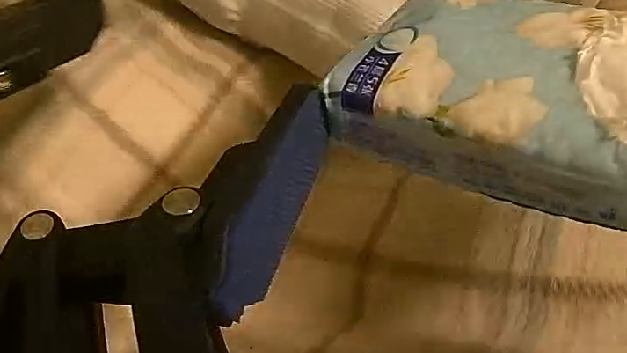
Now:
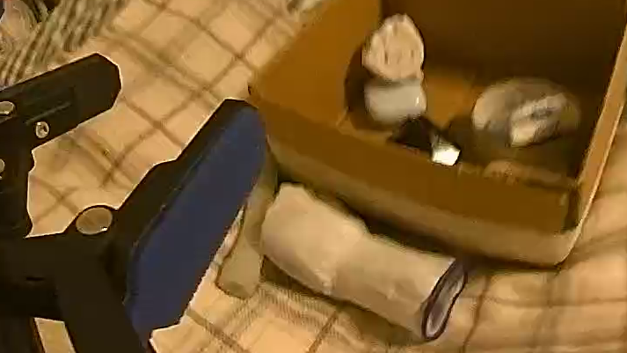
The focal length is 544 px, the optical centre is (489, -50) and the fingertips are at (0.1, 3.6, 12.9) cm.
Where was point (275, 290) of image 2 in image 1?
[163, 22]
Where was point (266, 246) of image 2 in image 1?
out of view
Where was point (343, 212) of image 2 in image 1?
out of view
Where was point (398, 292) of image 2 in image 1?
[336, 29]
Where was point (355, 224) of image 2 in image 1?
out of view
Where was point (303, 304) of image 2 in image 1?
[201, 46]
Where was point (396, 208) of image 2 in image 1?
out of view
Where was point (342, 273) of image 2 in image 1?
out of view
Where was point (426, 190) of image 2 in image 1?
out of view
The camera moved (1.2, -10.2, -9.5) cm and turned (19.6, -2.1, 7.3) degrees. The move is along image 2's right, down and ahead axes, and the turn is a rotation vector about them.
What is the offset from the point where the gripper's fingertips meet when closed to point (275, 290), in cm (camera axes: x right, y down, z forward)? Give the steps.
In image 1: (163, 22)
Lens distortion: too large to triangulate
Depth by eye ≈ 26.9 cm
Right of the camera ≈ -13.3 cm
Down from the camera ≈ 21.0 cm
From the fingertips = (right, down, depth) − fingertips = (-13.3, 21.0, 26.9) − (0.1, 3.6, 12.9) = (-13.4, 17.4, 14.0) cm
Between the fingers? no
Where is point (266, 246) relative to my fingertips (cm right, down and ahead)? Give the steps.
In image 1: out of view, so can't triangulate
Depth by eye ≈ 26.8 cm
Right of the camera ≈ -13.3 cm
Down from the camera ≈ 17.5 cm
From the fingertips = (right, down, depth) − fingertips = (-13.3, 17.5, 26.8) − (0.1, 3.6, 12.9) = (-13.4, 13.9, 13.9) cm
Between the fingers? no
